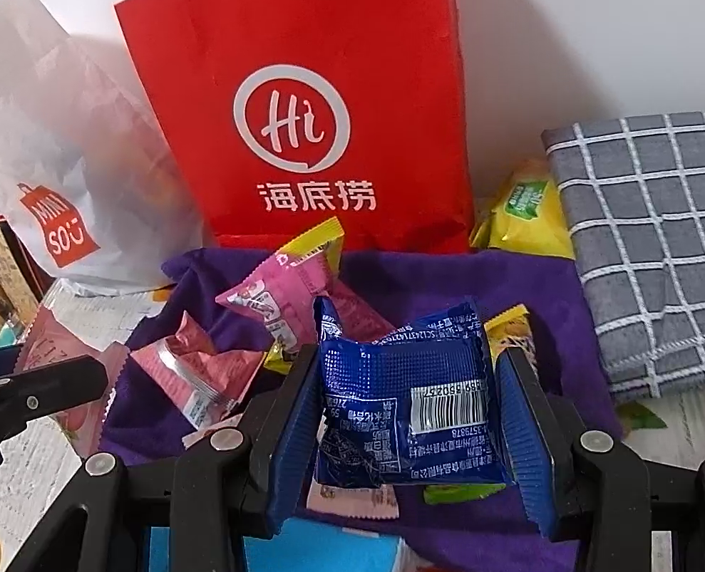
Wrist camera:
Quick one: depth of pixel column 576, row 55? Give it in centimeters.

About 31.0 centimeters

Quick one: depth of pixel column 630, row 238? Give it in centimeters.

About 27.2 centimeters

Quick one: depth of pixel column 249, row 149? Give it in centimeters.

About 30.4 centimeters

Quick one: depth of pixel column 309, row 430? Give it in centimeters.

About 9.9 centimeters

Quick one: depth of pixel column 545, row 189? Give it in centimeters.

About 32.8 centimeters

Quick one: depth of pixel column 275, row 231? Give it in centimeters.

About 36.5 centimeters

